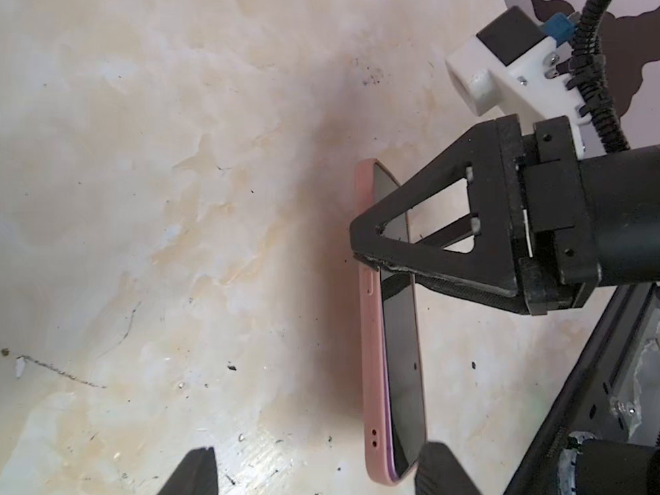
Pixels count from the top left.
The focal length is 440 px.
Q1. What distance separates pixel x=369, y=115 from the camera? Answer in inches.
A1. Around 12.4 in.

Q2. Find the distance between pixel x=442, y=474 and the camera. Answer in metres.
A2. Looks like 0.085 m.

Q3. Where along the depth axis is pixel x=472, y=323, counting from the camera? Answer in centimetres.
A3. I'd say 34.3 cm.

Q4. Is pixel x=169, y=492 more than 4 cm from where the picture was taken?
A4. yes

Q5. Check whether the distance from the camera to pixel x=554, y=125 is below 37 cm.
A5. yes

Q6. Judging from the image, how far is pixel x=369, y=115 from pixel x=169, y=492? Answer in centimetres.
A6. Around 27.6 cm, point to point.

